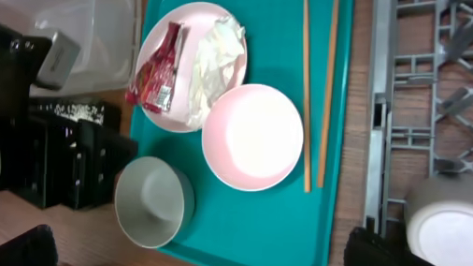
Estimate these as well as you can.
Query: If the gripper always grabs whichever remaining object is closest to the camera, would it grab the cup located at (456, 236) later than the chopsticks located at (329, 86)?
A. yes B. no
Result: B. no
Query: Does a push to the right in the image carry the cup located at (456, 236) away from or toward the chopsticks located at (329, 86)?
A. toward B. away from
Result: B. away from
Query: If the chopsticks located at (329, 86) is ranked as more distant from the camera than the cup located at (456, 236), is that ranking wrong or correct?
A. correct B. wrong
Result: A. correct
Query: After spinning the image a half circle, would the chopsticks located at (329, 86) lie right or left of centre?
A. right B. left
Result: B. left
